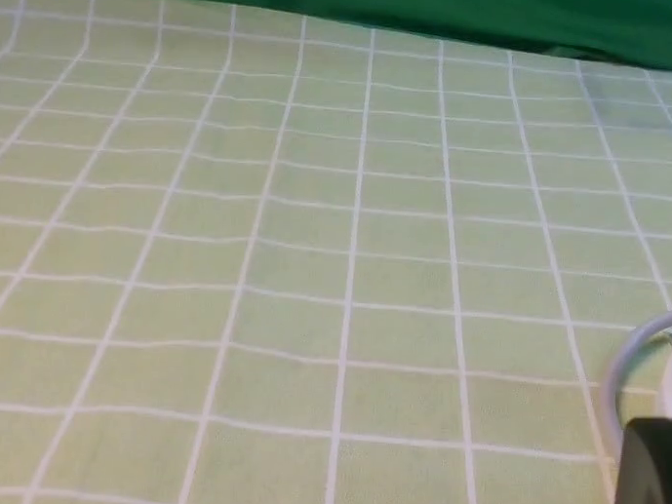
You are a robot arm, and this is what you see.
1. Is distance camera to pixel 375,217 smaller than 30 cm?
no
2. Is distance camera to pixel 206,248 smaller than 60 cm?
yes
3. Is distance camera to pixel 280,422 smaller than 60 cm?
yes
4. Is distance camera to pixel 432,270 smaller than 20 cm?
no
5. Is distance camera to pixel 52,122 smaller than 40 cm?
no
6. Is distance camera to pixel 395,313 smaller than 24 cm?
no
